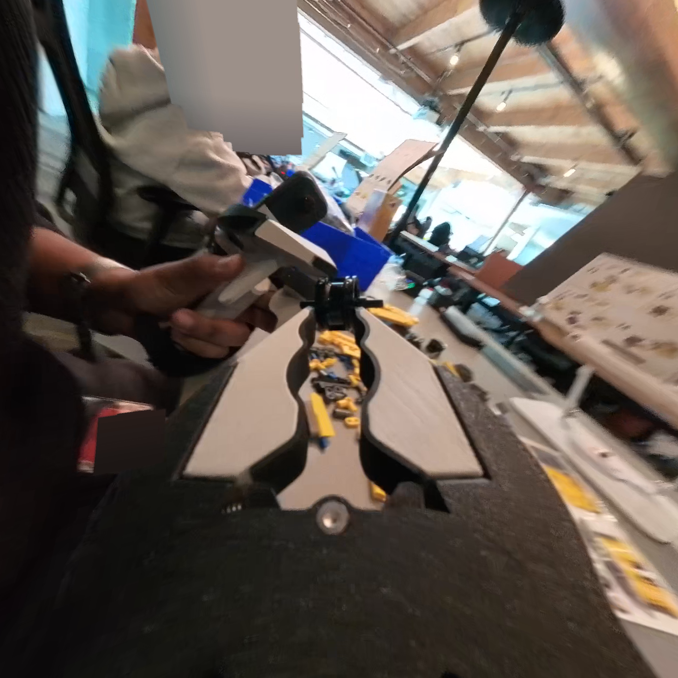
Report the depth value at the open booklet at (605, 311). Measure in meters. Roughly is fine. 0.4
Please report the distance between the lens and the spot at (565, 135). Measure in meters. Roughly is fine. 4.8
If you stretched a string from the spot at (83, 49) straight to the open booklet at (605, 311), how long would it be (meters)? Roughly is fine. 6.2
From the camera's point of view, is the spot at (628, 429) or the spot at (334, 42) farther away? spot at (334, 42)
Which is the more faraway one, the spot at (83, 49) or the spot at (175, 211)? spot at (83, 49)
